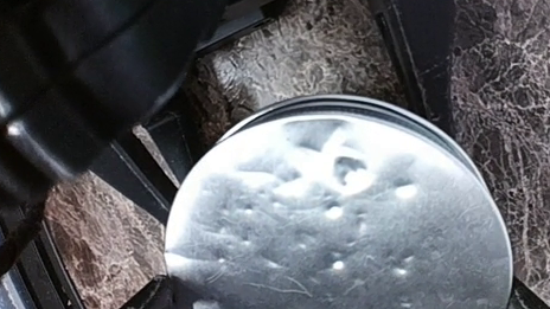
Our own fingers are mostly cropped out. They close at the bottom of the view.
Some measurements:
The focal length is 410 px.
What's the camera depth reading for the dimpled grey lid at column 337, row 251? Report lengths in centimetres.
8.2 centimeters.
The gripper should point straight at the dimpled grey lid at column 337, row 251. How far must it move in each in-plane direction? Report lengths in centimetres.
Right 0.1 centimeters, up 2.2 centimeters.
